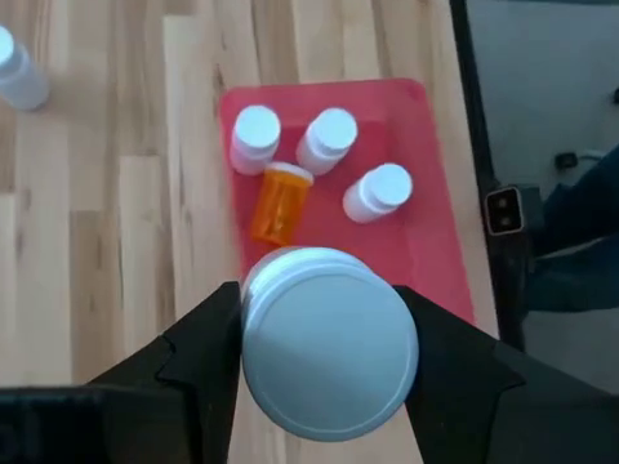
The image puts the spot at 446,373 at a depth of 7.6 cm.
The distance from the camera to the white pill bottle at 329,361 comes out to 8.1 cm.
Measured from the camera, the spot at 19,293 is 33.4 cm away.
